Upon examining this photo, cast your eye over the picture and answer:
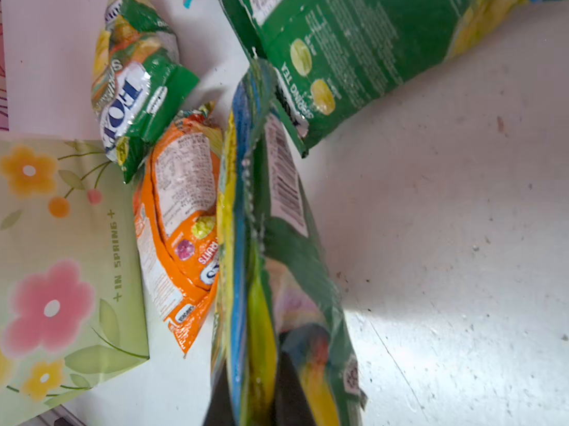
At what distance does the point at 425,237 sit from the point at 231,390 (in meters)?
0.14

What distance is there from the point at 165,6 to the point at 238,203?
280mm

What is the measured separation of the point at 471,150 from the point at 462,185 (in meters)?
0.02

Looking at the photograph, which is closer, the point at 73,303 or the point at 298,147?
the point at 298,147

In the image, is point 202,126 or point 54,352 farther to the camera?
point 54,352

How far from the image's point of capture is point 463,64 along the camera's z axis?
0.17m

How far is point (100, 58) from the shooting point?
277 mm

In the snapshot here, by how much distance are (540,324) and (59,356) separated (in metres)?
0.32

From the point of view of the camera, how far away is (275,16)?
0.18m

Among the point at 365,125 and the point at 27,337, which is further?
the point at 27,337

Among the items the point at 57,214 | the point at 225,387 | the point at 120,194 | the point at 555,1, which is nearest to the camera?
the point at 225,387

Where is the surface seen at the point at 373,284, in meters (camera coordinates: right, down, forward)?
(0.049, 0.037, 0.209)

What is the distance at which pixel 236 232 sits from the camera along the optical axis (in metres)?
0.09

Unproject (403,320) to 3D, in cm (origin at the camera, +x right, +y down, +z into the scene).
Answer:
(6.3, 5.3, 20.2)

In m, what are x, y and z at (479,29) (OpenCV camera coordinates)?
(0.083, -0.075, 0.151)

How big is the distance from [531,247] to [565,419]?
0.07m

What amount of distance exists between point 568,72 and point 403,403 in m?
0.17

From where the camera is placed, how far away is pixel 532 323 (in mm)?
171

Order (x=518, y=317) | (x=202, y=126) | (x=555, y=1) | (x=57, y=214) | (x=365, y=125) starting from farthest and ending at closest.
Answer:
(x=57, y=214), (x=202, y=126), (x=365, y=125), (x=518, y=317), (x=555, y=1)

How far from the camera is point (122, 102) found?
0.24 m

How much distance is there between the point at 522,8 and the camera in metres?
0.16

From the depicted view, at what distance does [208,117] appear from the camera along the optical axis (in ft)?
0.83

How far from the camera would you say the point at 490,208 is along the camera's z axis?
17.3 cm
